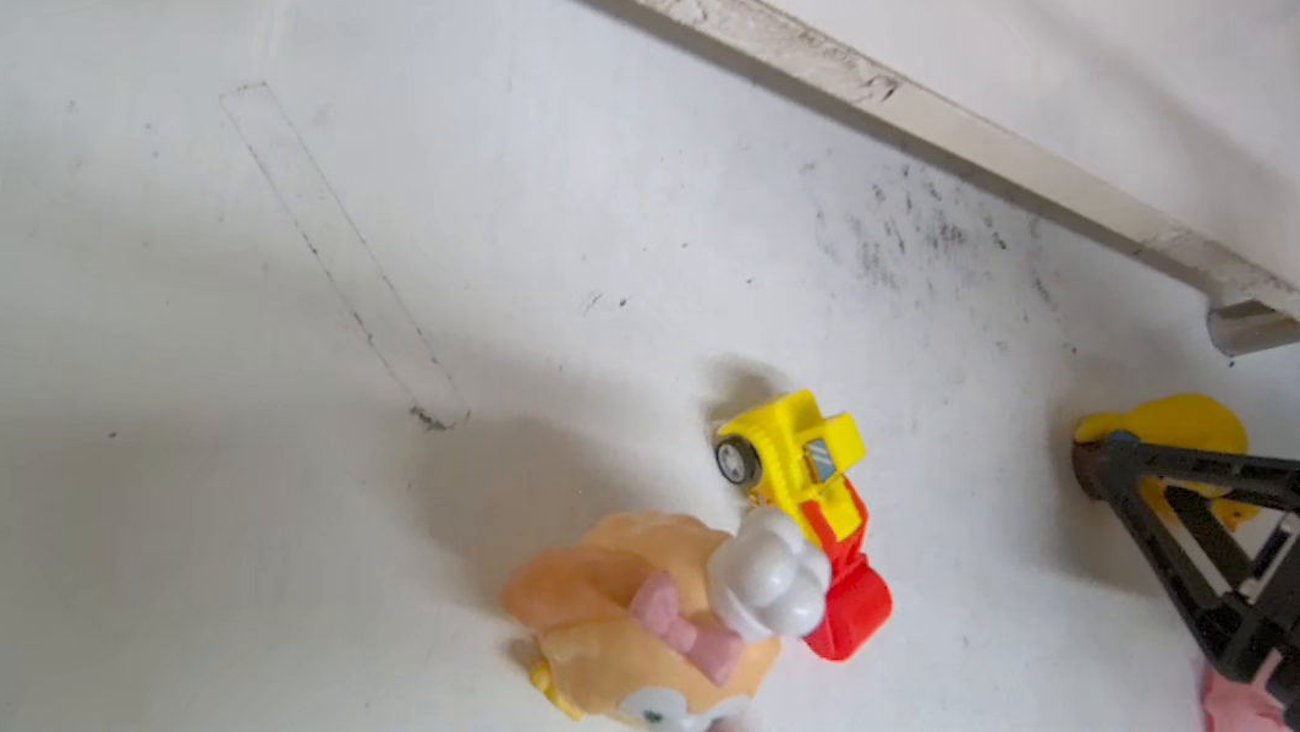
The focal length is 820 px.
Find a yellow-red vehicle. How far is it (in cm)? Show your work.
Position in the image: (785, 448)
Edges: (765, 404), (878, 627)
Span in the image = √((878 − 765)² + (627 − 404)²) = 250 px
Real span ≈ 6.9 cm
Depth = focal length × real span ÷ span in the image = 820 × 6.9 ÷ 250 = 22.6 cm
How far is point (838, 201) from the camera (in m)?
0.291
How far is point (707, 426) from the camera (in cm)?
23.9
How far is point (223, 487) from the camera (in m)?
0.172
